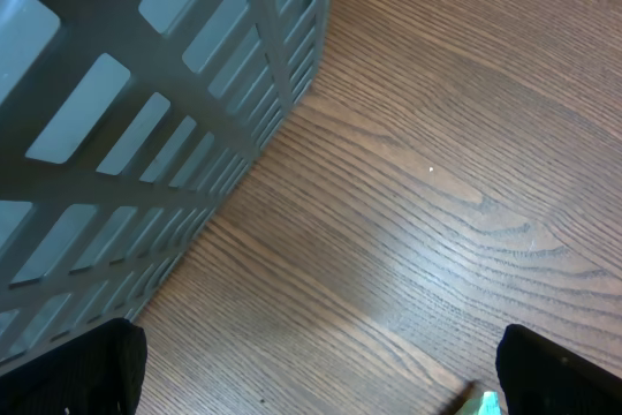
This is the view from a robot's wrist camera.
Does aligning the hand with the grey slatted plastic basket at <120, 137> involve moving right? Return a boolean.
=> False
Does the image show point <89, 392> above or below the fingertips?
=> Below.
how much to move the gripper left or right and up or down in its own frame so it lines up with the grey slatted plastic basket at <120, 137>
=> 5.8 centimeters to the left, then 4.2 centimeters up.
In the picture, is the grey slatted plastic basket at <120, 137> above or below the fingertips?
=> Above.
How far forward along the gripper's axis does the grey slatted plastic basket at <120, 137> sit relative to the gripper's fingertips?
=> 3.8 centimeters.
